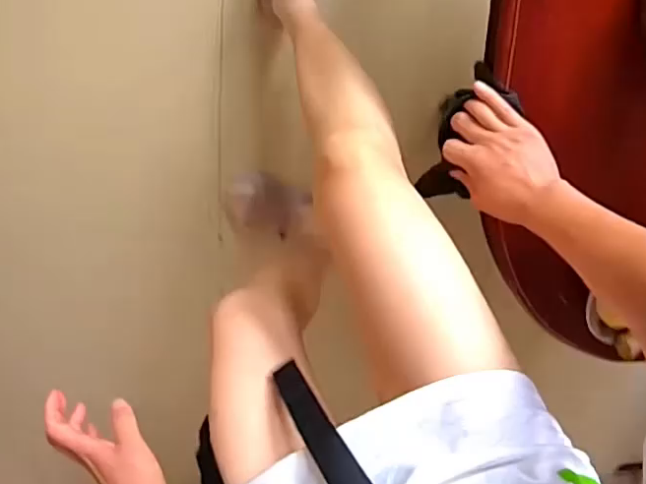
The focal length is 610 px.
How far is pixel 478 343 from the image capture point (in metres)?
0.51

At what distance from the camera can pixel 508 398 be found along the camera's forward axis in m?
0.48

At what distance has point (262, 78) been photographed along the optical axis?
41.04 inches

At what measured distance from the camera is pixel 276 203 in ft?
3.67

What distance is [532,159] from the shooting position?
0.55 meters

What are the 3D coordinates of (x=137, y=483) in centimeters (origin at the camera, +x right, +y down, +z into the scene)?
(-15.2, 21.0, 46.5)

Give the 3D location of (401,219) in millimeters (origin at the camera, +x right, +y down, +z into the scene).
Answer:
(71, -19, 546)

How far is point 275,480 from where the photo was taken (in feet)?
1.75

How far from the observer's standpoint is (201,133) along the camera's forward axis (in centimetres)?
108.8

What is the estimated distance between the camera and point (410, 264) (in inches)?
20.75

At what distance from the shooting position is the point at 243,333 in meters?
0.69

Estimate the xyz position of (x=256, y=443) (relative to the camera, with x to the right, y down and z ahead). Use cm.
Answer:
(-6.8, 21.0, 60.0)
